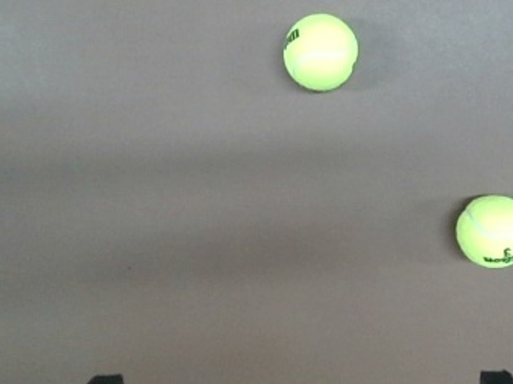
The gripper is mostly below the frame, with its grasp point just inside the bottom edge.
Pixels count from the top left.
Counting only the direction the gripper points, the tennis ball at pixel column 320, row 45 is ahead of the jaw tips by 36.9 cm.
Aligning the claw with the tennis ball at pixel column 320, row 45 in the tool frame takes 0.5 cm to the left and 12.1 cm up.
